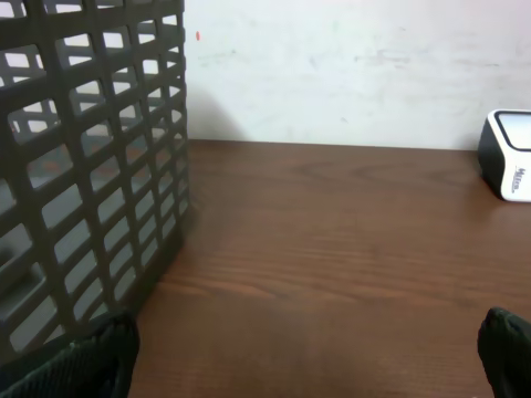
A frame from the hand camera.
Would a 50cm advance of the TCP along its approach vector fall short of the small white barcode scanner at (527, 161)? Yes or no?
No.
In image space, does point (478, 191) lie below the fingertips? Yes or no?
No.
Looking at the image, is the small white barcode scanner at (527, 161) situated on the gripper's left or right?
Right.
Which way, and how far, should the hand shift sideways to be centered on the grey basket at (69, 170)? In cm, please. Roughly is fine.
Left by 12cm.
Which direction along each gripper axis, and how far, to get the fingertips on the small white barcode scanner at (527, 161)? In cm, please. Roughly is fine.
Right by 27cm, down by 8cm, forward by 34cm.
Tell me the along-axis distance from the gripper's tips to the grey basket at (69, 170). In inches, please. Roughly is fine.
~4in.
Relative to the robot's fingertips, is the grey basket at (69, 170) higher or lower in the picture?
Higher.
